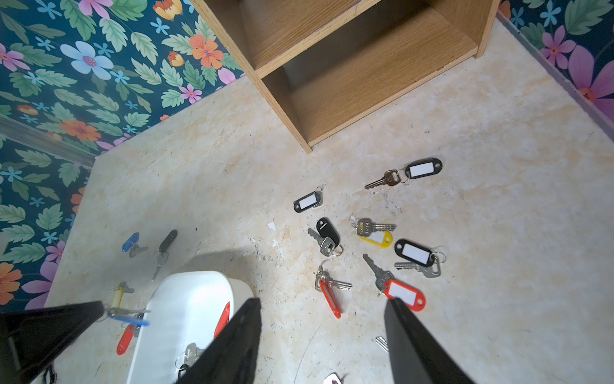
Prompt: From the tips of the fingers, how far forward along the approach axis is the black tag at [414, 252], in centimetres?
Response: Roughly 14.9 centimetres.

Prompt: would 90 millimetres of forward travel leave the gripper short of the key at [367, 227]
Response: Yes.

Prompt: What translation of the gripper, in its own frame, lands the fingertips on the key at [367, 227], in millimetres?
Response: Right 72 millimetres, down 97 millimetres, forward 190 millimetres.

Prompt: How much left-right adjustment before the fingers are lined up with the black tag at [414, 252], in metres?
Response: Right 0.123 metres.

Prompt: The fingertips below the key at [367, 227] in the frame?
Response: Yes.

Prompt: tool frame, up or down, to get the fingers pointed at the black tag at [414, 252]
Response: Down.

